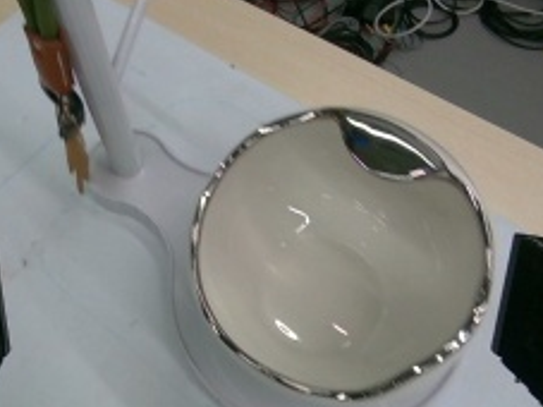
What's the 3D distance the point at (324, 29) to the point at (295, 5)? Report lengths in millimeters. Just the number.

133

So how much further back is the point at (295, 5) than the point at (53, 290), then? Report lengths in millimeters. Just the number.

1075

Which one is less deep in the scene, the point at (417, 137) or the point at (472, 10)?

point at (417, 137)

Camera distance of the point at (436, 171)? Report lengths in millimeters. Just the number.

220

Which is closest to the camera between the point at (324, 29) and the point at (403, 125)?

point at (403, 125)

